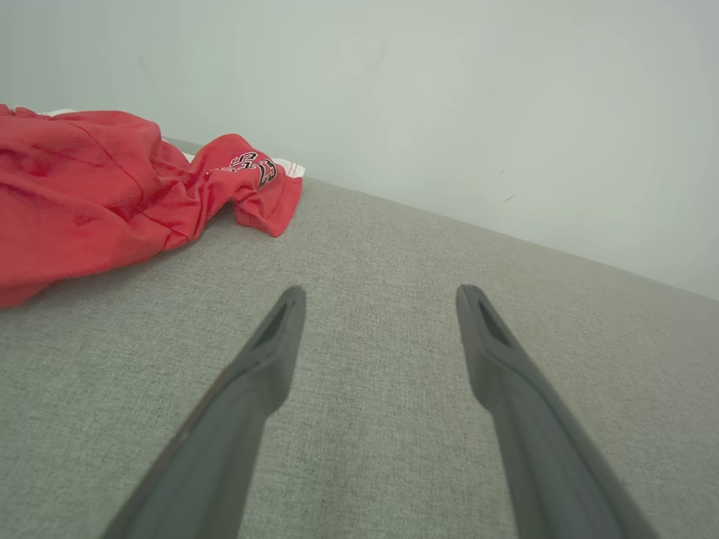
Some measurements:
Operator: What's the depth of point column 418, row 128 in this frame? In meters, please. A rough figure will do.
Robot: 0.58 m.
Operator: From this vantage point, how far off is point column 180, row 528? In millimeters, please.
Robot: 52 mm.
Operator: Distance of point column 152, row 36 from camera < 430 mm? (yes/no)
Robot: No.
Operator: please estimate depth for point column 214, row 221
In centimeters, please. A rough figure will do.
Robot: 32 cm.
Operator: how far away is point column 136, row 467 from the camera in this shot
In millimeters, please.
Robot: 165 mm.
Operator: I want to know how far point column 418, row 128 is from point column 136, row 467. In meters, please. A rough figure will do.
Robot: 0.56 m.
